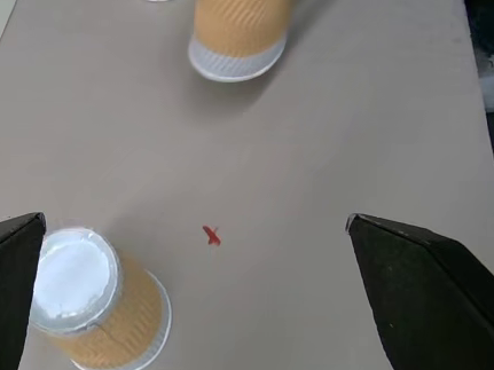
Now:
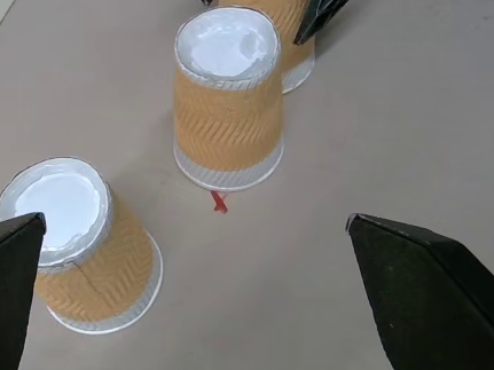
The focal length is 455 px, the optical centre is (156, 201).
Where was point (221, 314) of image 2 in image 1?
[231, 340]
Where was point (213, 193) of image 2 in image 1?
[205, 228]
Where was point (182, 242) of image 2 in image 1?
[185, 278]
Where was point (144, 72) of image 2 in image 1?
[123, 122]
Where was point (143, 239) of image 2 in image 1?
[150, 285]
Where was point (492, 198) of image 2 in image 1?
[454, 196]
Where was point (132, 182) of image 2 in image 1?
[129, 229]
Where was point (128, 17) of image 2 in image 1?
[99, 71]
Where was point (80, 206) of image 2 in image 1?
[92, 270]
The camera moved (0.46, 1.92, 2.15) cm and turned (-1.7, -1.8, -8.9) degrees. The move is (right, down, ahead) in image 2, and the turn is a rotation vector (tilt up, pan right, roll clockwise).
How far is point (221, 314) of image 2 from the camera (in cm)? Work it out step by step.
In image 1: (231, 340)
Lens distortion: small
With the camera's turn undone = (231, 340) rotated by (1.7, 1.8, 8.9) degrees = (224, 337)
Parallax in y = 337 − 314 = 23 px
Pixels from centre = 337 − 201 = 136 px
Depth = (focal length × move down − pixels from centre × move ahead) ÷ parallax = (455 × 1.92 − 136 × 2.15) ÷ 23 = (873.6 − 292.4) ÷ 23 = 581.2 ÷ 23 = 25.3 cm
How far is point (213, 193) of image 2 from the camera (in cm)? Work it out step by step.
In image 1: (205, 228)
Lens distortion: small
With the camera's turn undone = (205, 228) rotated by (1.7, 1.8, 8.9) degrees = (216, 223)
Parallax in y = 223 − 193 = 30 px
Pixels from centre = 223 − 201 = 22 px
Depth = (focal length × move down − pixels from centre × move ahead) ÷ parallax = (455 × 1.92 − 22 × 2.15) ÷ 30 = (873.6 − 47.3) ÷ 30 = 826.3 ÷ 30 = 27.5 cm
